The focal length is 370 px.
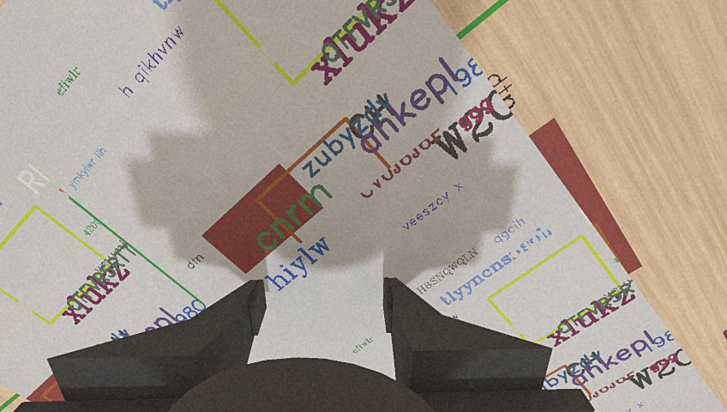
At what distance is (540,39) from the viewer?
10.3 centimetres

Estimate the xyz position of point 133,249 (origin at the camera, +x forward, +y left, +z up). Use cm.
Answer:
(12.6, 7.8, -1.5)

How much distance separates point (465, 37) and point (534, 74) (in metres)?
0.02

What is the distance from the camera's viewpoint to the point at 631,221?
0.405 feet

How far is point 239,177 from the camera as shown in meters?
0.12

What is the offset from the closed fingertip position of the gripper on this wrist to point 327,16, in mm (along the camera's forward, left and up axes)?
(-27, -4, 80)

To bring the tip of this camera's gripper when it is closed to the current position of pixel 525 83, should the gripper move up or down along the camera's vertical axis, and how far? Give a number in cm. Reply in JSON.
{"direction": "up", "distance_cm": 6.5}

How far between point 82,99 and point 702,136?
0.18 metres

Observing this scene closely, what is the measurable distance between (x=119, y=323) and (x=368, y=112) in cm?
11.9

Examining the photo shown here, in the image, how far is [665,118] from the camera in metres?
0.11

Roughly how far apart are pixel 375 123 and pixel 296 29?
1.31 inches

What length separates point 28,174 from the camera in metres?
0.12

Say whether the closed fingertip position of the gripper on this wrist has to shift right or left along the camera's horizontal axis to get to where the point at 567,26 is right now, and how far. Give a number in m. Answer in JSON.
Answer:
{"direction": "right", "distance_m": 0.069}

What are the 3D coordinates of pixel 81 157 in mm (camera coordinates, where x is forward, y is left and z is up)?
(114, 86, 15)

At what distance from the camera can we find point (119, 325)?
0.452 ft

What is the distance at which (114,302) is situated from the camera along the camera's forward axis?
134mm

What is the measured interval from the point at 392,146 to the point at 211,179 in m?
0.06

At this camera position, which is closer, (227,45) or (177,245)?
(227,45)

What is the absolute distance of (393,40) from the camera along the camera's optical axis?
0.337ft

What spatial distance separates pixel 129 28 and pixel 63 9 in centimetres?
1.7

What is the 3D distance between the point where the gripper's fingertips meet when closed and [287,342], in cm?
3.0

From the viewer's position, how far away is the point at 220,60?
0.10 m

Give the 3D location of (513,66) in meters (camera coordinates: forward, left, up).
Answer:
(0.106, -0.042, 0.039)

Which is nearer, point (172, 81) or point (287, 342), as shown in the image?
point (172, 81)
